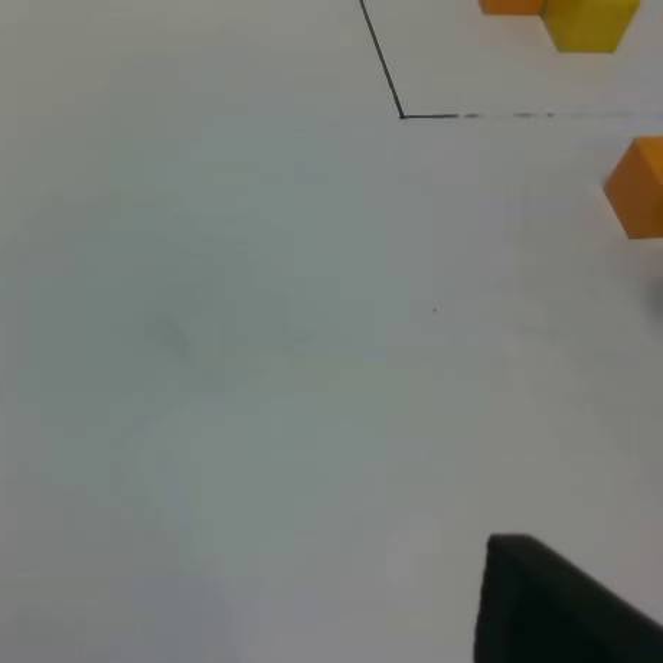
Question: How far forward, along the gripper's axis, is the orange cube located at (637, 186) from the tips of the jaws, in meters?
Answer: 0.36 m

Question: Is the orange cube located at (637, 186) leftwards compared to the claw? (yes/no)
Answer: No

